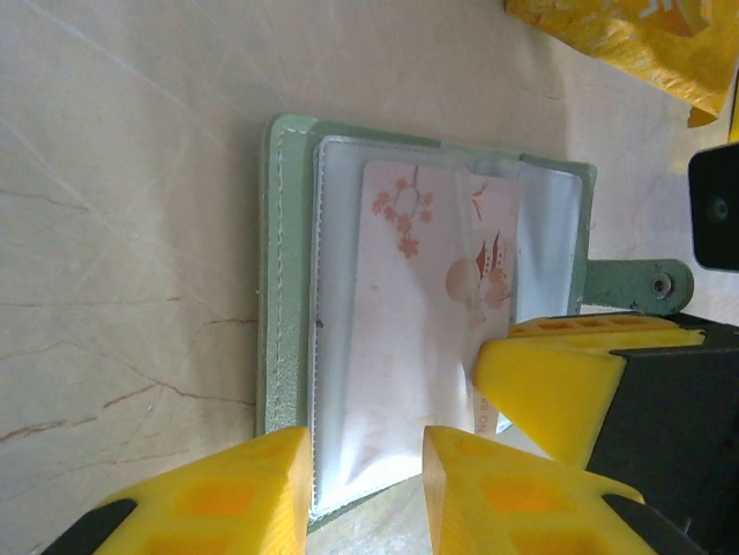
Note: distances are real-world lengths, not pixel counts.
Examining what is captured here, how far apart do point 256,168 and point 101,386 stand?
54 mm

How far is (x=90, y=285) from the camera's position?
0.266 feet

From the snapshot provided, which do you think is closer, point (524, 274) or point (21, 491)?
point (21, 491)

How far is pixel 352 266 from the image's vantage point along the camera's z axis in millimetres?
110

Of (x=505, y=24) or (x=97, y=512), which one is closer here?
(x=97, y=512)

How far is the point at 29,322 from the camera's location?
0.248ft

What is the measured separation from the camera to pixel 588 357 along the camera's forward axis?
117 millimetres

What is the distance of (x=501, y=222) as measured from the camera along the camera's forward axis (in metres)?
0.14

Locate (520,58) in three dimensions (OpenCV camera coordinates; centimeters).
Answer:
(5.6, -7.8, 16.0)

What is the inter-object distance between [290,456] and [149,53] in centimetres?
7.6

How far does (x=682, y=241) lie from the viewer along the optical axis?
12.77 inches

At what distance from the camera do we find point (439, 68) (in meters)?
0.13

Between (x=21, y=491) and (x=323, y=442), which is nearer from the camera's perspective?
(x=21, y=491)

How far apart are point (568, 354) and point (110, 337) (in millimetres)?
109

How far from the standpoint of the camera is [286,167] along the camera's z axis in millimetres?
100

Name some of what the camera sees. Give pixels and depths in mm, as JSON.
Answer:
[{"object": "open card holder", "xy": [286, 289], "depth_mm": 104}]

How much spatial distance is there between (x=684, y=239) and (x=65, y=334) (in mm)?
380

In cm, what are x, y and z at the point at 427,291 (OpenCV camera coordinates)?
(1.8, 0.4, 12.4)
